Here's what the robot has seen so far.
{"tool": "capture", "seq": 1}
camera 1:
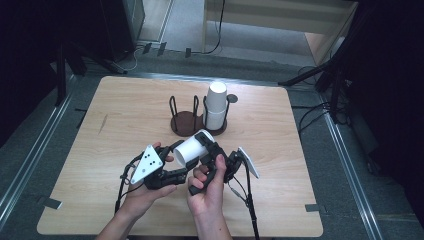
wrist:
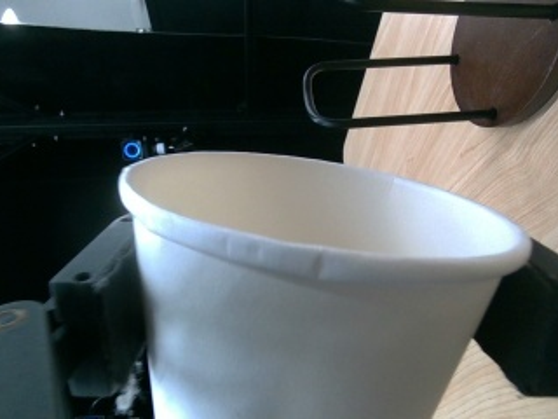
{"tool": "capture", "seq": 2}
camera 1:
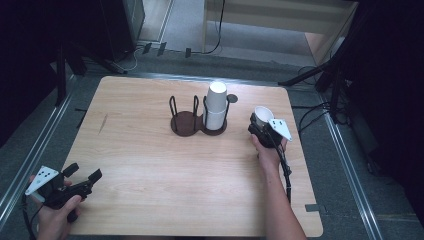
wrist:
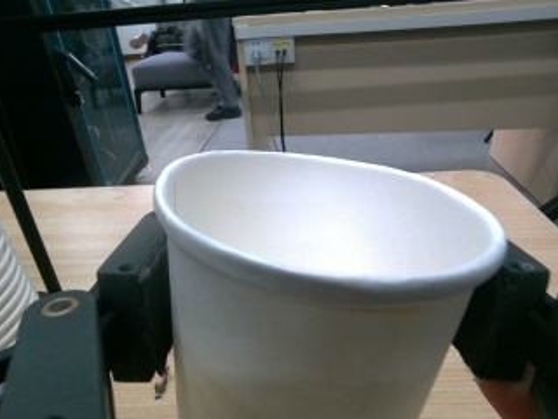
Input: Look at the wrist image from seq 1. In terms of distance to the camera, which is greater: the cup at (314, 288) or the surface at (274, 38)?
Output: the surface at (274, 38)
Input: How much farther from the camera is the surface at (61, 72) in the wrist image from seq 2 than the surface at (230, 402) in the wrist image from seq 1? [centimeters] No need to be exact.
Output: 119 centimetres
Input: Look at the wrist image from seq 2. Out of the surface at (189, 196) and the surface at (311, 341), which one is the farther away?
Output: the surface at (189, 196)
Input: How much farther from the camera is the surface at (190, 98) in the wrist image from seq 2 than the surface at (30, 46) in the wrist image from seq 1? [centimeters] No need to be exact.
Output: 231 centimetres
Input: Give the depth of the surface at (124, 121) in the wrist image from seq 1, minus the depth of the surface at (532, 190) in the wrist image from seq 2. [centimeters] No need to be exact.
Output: -22 centimetres
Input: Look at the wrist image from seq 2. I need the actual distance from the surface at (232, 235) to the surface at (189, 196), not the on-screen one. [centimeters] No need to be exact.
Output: 2 centimetres
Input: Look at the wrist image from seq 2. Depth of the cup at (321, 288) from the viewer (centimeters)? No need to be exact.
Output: 5 centimetres
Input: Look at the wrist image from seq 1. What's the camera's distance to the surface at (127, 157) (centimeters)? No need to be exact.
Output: 139 centimetres
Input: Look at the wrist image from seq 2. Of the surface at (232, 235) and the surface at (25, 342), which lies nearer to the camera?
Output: the surface at (25, 342)
